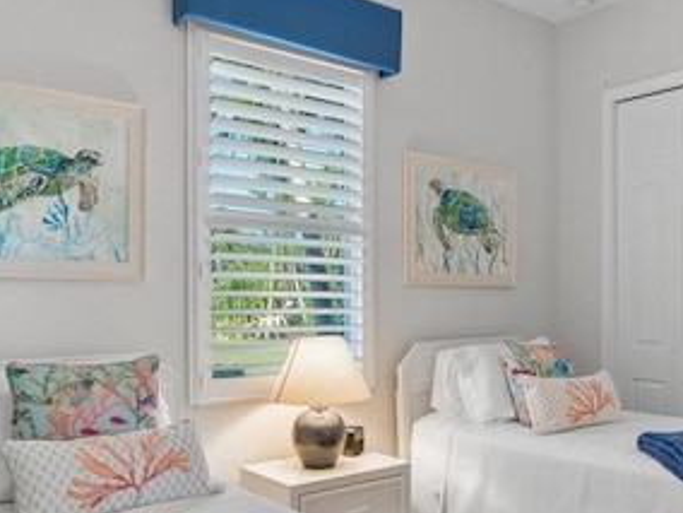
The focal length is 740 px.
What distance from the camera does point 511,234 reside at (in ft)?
13.5

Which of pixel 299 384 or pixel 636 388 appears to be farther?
pixel 636 388

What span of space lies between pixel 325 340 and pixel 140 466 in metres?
1.06

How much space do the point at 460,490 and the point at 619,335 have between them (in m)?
1.51

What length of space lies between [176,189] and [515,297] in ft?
6.68

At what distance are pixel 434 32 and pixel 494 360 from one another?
1698mm

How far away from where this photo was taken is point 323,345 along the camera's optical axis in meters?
2.95

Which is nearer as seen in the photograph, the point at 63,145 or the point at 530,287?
the point at 63,145

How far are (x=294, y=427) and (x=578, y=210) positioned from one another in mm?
2283

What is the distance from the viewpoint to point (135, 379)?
7.75 feet

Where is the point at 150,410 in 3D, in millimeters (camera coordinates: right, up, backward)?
(-583, -484, -2341)

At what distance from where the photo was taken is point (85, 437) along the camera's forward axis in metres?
2.16

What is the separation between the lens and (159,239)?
2936 millimetres

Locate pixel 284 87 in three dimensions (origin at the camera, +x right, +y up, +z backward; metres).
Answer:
(-0.22, 0.70, -3.28)

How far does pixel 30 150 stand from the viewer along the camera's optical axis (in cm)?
269

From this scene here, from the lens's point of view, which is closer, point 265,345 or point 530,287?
point 265,345

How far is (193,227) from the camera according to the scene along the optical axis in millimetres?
2988

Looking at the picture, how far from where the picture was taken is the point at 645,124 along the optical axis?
3.99m

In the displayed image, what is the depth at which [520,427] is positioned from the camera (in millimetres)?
3140

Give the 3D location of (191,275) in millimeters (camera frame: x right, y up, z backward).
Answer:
(-570, -86, -2970)

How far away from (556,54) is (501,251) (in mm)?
1311
